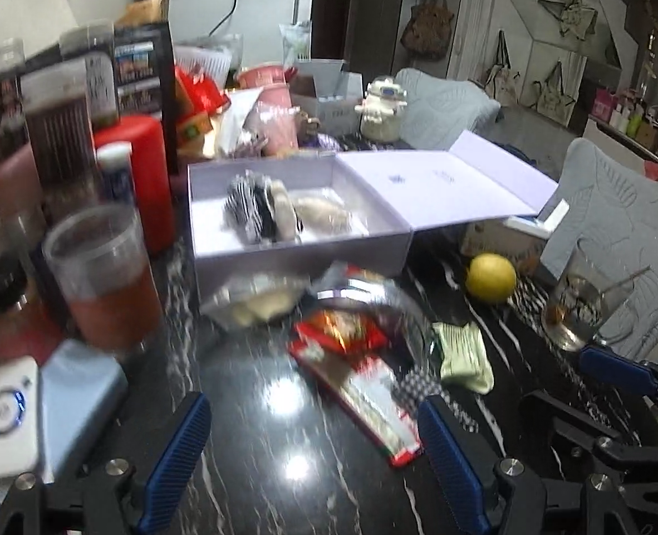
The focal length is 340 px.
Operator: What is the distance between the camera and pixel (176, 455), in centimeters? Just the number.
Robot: 7.7
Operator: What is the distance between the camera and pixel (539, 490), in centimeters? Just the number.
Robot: 5.8
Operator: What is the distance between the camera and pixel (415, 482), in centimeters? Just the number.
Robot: 20.4
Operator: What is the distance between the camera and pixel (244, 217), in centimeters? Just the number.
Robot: 38.5
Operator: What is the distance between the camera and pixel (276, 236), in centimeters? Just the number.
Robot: 39.9
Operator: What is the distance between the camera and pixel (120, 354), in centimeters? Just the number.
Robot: 24.4
